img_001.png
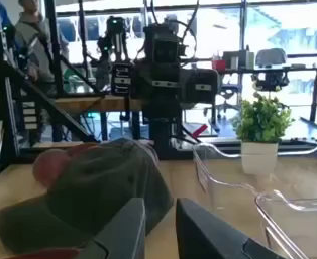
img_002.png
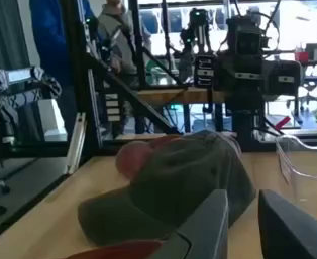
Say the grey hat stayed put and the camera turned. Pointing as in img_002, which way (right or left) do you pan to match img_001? right
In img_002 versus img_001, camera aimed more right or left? left
